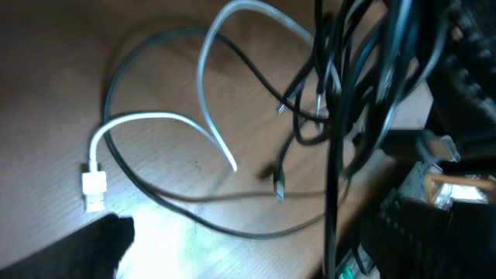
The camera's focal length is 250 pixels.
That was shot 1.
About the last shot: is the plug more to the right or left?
left
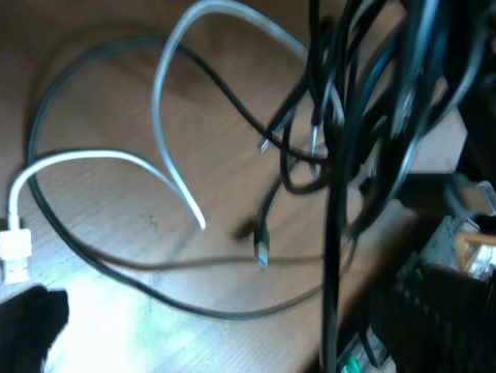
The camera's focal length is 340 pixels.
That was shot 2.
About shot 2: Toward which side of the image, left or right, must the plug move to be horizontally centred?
right
